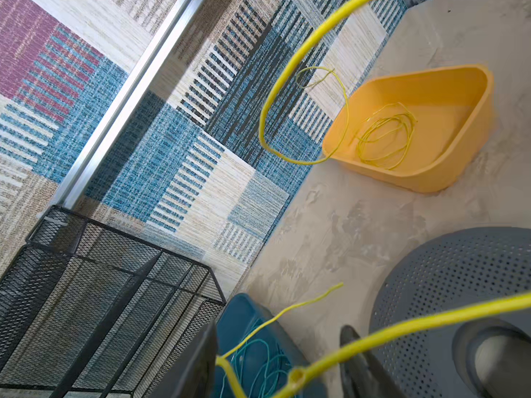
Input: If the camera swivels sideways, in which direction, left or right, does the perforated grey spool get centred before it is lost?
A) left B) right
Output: B
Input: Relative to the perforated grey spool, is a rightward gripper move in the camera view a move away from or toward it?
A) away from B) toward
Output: B
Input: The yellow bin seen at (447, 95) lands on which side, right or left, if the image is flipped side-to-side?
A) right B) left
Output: B
